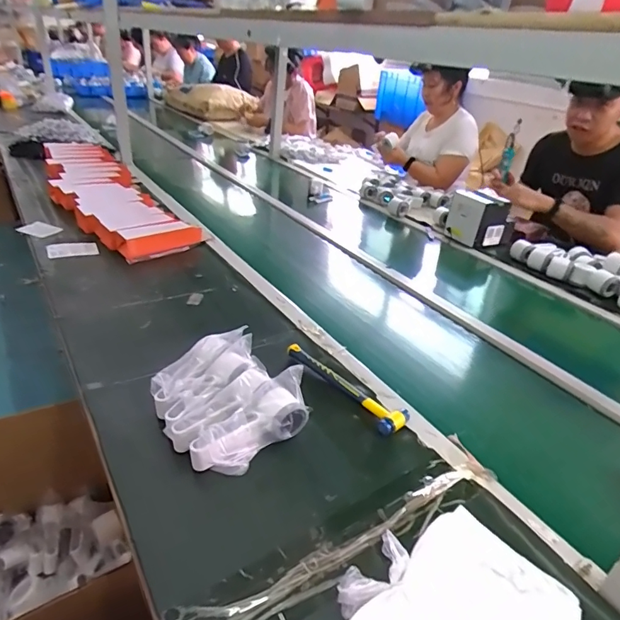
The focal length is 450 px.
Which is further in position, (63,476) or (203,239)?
(203,239)

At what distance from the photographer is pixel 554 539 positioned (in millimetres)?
552

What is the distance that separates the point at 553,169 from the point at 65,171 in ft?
5.61

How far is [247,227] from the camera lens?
5.319ft

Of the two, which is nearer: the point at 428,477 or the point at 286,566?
the point at 286,566

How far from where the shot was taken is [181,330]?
900 millimetres

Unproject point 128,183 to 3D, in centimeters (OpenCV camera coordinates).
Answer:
(-61.8, -43.0, 152.7)

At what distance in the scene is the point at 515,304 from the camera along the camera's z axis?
6.184ft

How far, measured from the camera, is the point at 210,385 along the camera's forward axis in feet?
2.18

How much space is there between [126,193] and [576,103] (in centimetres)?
134.9

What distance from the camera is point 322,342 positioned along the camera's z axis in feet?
2.91

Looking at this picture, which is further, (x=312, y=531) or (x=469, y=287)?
(x=469, y=287)

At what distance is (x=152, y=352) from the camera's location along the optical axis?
35.07 inches

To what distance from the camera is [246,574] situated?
0.48 meters

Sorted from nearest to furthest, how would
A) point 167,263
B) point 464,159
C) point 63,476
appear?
1. point 63,476
2. point 167,263
3. point 464,159

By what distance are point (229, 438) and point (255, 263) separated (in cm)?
106.8

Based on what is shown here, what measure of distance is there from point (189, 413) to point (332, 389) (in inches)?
9.71

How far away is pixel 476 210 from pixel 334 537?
112.0cm

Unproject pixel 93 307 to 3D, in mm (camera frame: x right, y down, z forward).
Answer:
(-436, -6, 904)

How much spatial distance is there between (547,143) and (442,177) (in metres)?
0.44

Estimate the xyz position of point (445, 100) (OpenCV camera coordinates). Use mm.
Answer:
(556, -861, 1845)

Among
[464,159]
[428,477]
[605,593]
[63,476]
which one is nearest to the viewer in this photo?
[605,593]

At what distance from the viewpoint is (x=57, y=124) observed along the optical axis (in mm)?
2251
